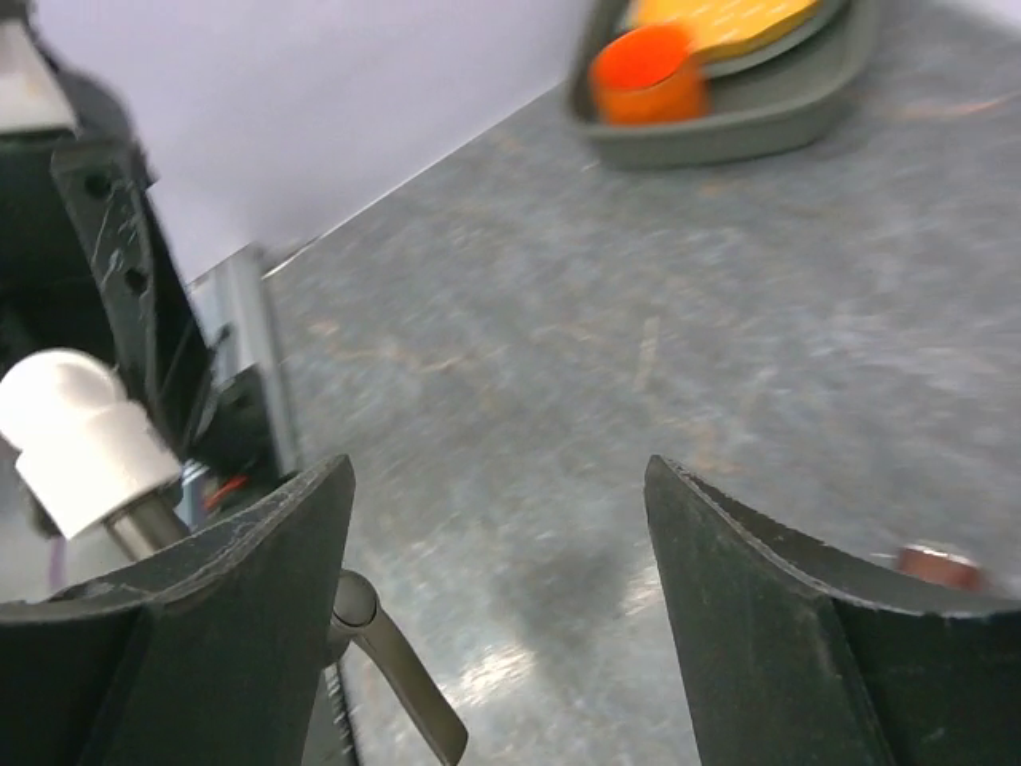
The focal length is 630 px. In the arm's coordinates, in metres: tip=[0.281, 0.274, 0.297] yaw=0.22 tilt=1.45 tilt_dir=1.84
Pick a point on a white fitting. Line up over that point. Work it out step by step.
White fitting: pixel (93, 455)
Where the gripper would land: (679, 660)
Error right in the picture ≈ -0.127 m
Error up in the picture ≈ 0.021 m
Picture right, in the arm's axes = (cos(yaw), sin(yaw)) = (cos(0.22), sin(0.22)) = (0.976, 0.218)
Picture up, in the arm's axes = (-sin(yaw), cos(yaw)) = (-0.218, 0.976)
Move = error right × picture right + error up × picture up = -0.127 × (0.976, 0.218) + 0.021 × (-0.218, 0.976) = (-0.129, -0.007) m
New position = tip + move = (0.281, 0.274) + (-0.129, -0.007) = (0.152, 0.267) m
Length of the move = √((-0.129)² + (-0.007)²) = 0.129 m
Lined up to begin with (within 0.02 m)? 0.129 ≥ 0.02, so no
